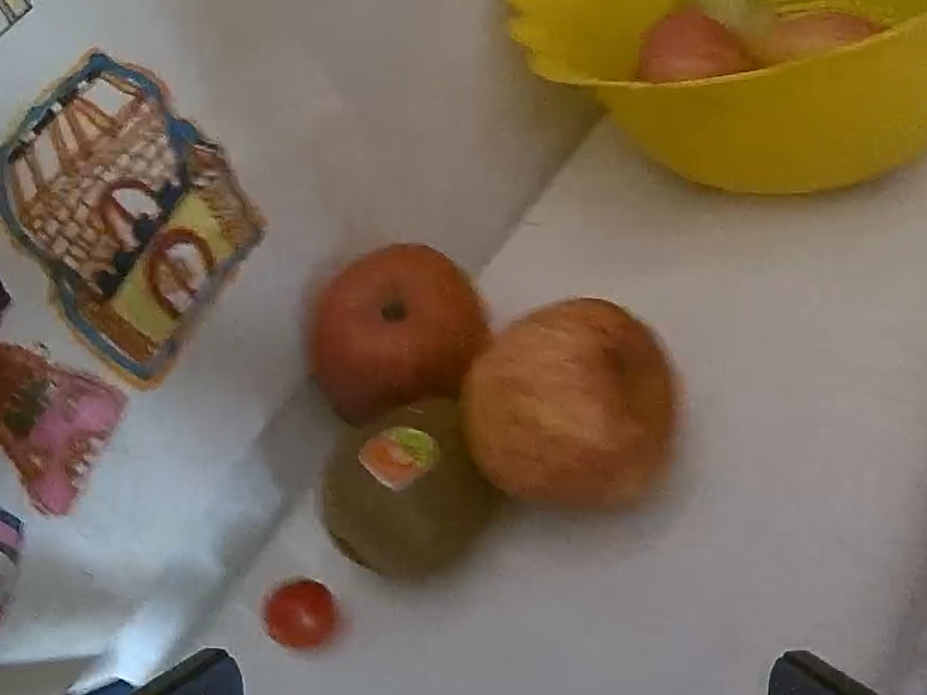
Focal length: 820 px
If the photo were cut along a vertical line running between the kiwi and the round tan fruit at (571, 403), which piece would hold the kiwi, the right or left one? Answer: left
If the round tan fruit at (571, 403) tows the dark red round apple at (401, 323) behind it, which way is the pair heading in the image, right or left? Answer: right
